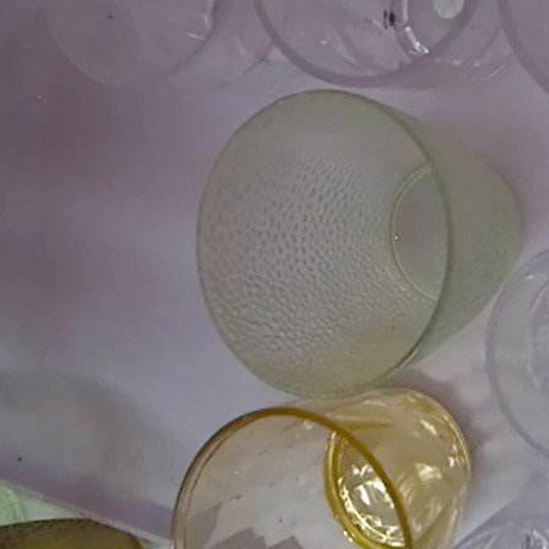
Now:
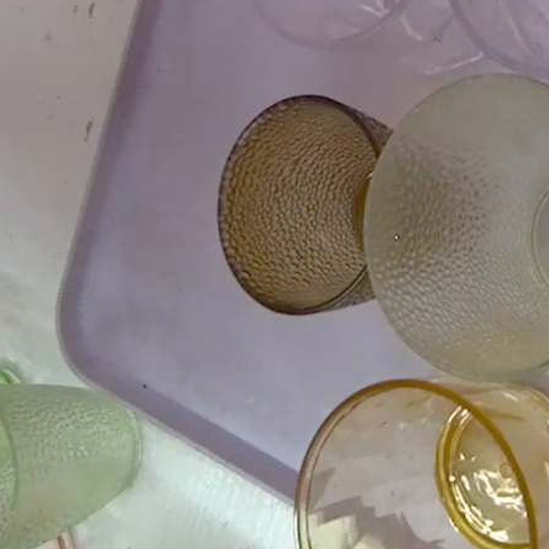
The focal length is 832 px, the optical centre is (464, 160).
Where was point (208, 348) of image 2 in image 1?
[80, 407]
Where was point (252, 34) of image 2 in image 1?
[83, 77]
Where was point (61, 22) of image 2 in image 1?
out of view
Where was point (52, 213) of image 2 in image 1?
out of view
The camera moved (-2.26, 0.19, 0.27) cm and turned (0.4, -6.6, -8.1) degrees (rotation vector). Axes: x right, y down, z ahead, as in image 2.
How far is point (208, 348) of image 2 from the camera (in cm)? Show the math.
Match in image 1: (80, 407)
Lens distortion: small, but non-square pixels can throw off triangulation
Depth by eye ~ 40.2 cm
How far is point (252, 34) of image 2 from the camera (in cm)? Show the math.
Match in image 1: (83, 77)
Lens distortion: small, but non-square pixels can throw off triangulation
Depth by eye ~ 41.0 cm
